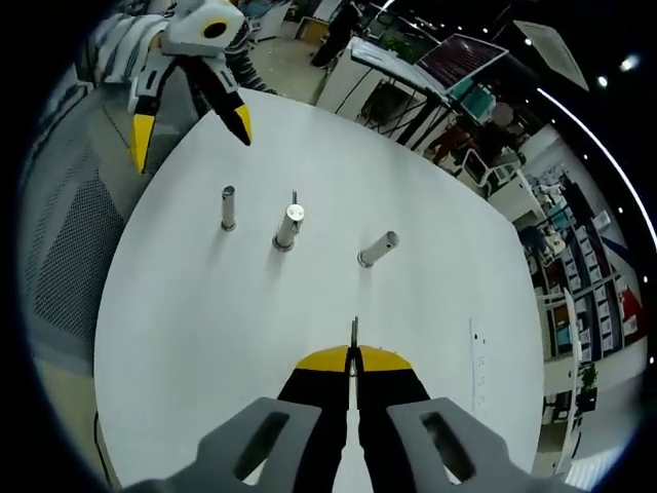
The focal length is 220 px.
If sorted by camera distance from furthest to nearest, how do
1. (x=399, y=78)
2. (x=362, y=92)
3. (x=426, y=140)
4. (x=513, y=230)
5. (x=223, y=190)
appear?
1. (x=426, y=140)
2. (x=362, y=92)
3. (x=513, y=230)
4. (x=399, y=78)
5. (x=223, y=190)

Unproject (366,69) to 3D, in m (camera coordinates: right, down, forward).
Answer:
(0.206, -1.505, 1.324)

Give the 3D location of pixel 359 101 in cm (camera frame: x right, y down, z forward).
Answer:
(16.2, -136.8, 163.9)

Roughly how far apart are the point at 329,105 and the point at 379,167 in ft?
5.87

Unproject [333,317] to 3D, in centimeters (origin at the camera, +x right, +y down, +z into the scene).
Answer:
(-1.0, 7.8, 24.6)

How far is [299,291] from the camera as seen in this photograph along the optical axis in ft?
0.80

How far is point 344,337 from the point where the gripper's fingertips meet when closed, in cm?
12.2

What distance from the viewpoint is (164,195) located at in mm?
208

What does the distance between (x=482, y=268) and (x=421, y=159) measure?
336mm

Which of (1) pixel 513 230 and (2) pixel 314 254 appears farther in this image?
(1) pixel 513 230

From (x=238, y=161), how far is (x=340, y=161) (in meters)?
0.18

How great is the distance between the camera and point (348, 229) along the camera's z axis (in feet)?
1.03

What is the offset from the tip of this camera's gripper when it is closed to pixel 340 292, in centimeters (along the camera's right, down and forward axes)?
(-0.6, -1.1, 14.0)

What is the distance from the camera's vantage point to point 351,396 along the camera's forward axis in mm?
209

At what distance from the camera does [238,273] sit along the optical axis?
0.22 meters

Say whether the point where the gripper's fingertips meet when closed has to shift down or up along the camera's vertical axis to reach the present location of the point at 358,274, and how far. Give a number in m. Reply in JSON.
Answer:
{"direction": "up", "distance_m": 0.031}

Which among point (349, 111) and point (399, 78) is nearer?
point (399, 78)

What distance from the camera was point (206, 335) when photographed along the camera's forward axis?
0.18m

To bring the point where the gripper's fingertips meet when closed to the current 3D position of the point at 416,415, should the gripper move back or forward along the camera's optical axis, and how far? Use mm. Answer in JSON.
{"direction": "back", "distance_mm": 76}

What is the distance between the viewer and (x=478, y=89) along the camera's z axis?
3.589 ft

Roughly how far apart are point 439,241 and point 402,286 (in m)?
0.16

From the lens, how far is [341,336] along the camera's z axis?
24.1 centimetres

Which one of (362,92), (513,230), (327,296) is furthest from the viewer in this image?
(362,92)

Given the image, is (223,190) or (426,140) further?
(426,140)

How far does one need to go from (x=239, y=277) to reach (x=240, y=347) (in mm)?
75

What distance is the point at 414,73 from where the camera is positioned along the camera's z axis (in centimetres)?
45.1

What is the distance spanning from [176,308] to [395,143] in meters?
0.58
